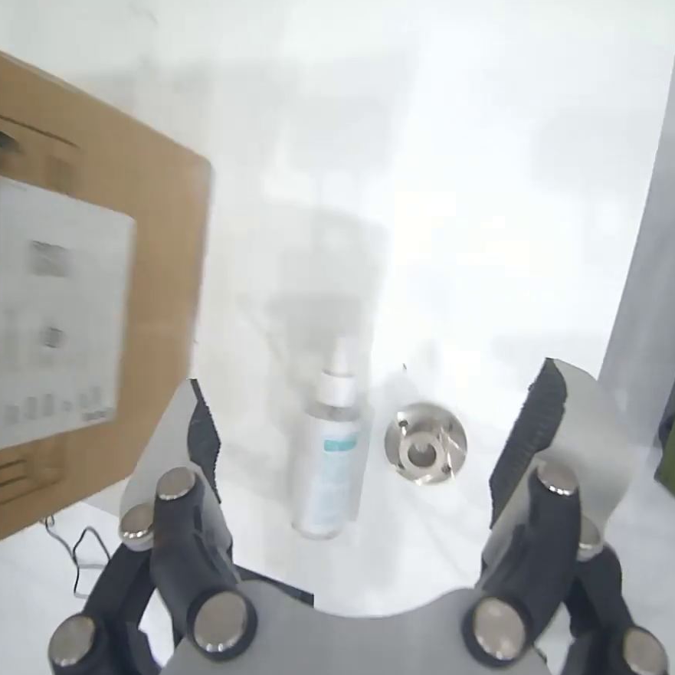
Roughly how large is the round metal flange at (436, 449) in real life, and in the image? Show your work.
True size ~ 5.6 cm
Opposite edges: (391, 422), (462, 465)
Size in the image = sqrt((462 - 391)**2 + (465 - 422)**2) = 83 px
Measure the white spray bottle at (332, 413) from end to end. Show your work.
True size ~ 13.9 cm
Opposite edges: (318, 538), (342, 339)
Size in the image = sqrt((342 - 318)**2 + (538 - 339)**2) = 200 px
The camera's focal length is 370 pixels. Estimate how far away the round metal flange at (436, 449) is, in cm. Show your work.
Distance = focal length * true size / size in the image = 370 * 5.6 / 83 = 25.0 cm
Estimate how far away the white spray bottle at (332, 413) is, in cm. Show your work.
Distance = focal length * true size / size in the image = 370 * 13.9 / 200 = 25.7 cm
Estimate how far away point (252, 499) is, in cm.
30.6
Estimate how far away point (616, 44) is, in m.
0.192
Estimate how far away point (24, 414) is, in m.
0.179
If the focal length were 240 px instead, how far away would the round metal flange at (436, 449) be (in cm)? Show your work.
Distance = focal length * true size / size in the image = 240 * 5.6 / 83 = 16.2 cm
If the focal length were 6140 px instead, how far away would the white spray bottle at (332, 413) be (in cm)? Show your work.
Distance = focal length * true size / size in the image = 6140 * 13.9 / 200 = 426.7 cm
